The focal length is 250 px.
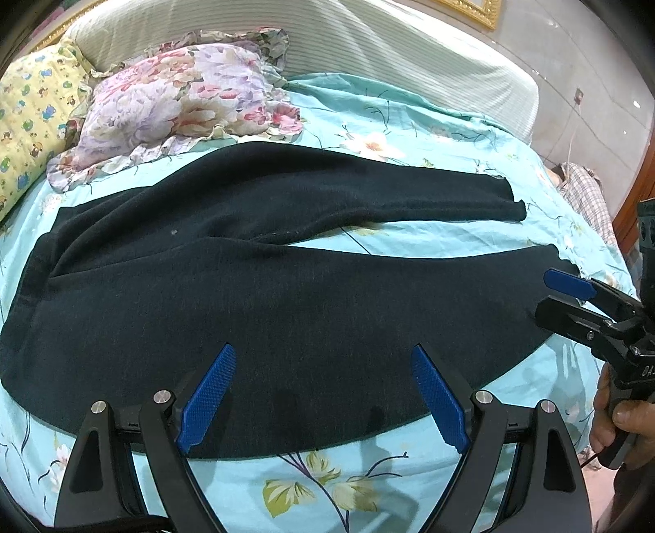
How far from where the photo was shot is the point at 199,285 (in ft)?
0.562

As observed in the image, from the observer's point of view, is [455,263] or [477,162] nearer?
[455,263]

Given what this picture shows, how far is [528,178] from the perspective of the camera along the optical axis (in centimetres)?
41.4

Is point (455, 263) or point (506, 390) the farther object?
point (455, 263)

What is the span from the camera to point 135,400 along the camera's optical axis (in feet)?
0.367

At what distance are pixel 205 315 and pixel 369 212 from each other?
0.178 metres

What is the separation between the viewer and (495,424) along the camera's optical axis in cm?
5.3

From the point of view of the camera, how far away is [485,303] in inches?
7.73

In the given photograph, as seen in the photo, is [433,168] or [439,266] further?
[433,168]

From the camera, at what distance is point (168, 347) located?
14.0 cm

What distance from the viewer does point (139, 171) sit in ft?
0.872

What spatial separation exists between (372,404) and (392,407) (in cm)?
1.4

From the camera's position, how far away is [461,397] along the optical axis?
0.226 ft

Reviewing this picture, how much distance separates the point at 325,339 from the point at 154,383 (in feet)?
0.388

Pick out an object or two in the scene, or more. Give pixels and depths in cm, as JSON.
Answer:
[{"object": "bed sheet", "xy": [409, 122], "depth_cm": 45.0}, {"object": "pants", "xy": [286, 295], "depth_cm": 17.9}]

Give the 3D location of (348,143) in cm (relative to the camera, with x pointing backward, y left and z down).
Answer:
(-37.3, -4.4, -21.6)

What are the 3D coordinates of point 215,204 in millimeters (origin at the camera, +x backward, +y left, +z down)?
(-233, 107, -72)

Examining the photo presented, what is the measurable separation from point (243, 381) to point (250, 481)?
0.208 ft
